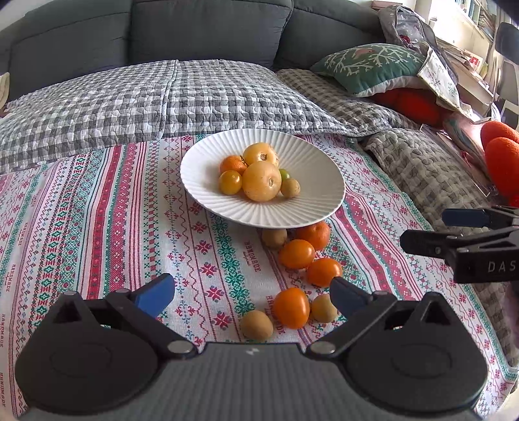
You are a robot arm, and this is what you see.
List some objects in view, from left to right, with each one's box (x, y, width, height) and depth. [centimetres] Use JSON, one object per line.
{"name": "dark gray cushion", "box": [130, 0, 162, 68], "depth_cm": 67.5}
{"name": "white plate", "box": [180, 129, 165, 99], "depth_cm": 31.6}
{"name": "orange tomato", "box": [219, 155, 28, 20], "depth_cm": 29.9}
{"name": "yellow tomato", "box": [219, 170, 23, 25], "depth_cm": 27.9}
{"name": "small brown potato", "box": [241, 310, 33, 31], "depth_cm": 18.9}
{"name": "yellow tomato", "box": [242, 161, 39, 41], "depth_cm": 28.3}
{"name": "yellow tomato", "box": [242, 142, 37, 25], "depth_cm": 32.0}
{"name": "small brown potato", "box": [261, 229, 26, 20], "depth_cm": 26.0}
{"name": "orange tomato", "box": [272, 288, 38, 41], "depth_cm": 19.8}
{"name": "orange tomato", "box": [278, 239, 37, 31], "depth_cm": 24.1}
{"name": "small brown potato", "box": [280, 178, 20, 20], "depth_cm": 30.0}
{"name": "orange tomato", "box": [295, 221, 36, 29], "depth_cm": 25.8}
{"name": "orange tomato", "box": [307, 257, 36, 31], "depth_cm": 23.0}
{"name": "green patterned pillow", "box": [310, 43, 116, 54], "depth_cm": 47.9}
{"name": "small brown potato", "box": [311, 294, 27, 30], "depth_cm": 20.6}
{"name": "red plush toy", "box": [371, 88, 82, 40], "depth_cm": 49.8}

